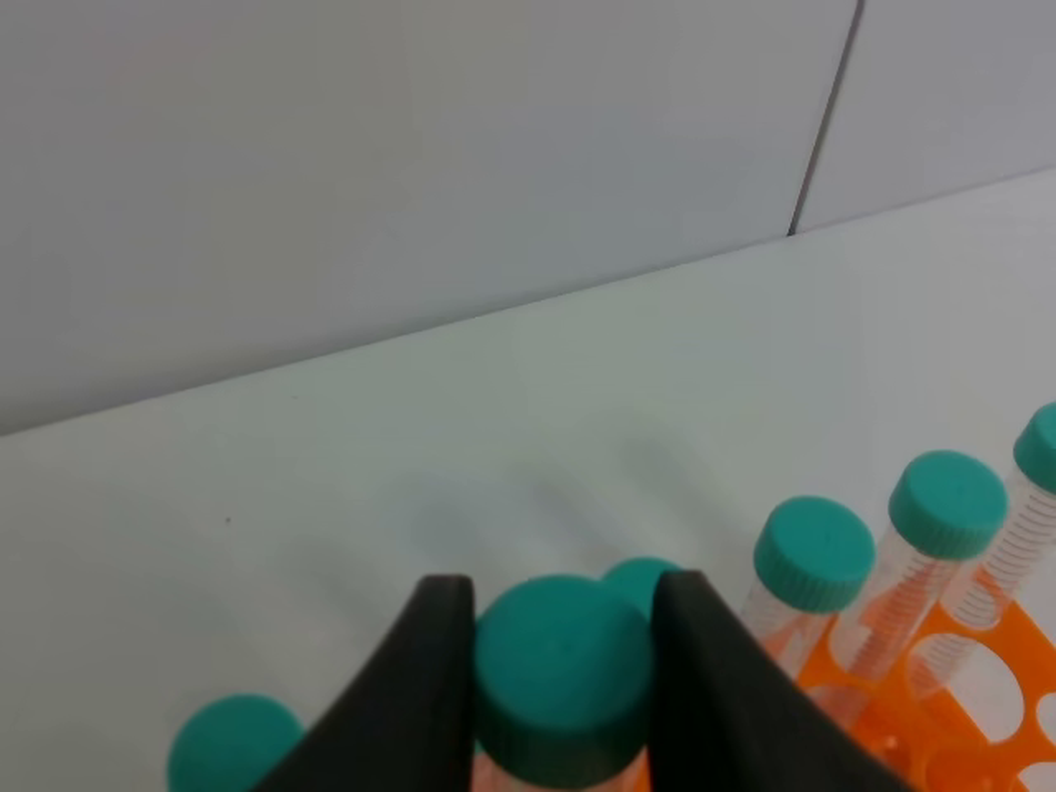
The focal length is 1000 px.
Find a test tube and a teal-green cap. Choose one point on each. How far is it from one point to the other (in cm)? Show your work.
Test tube: pixel (815, 553), depth ~ 18.9 cm
Teal-green cap: pixel (563, 652), depth ~ 10.4 cm
Difference in the image plane ~ 5.0 cm
Depth difference = 18.9 - 10.4 = 8.5 cm
Total distance = sqrt(difference in the image plane**2 + depth difference**2) = sqrt(5.0**2 + 8.5**2) = 9.9 cm
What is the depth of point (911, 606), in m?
0.223
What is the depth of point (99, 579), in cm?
31.2
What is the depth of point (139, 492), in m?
0.337
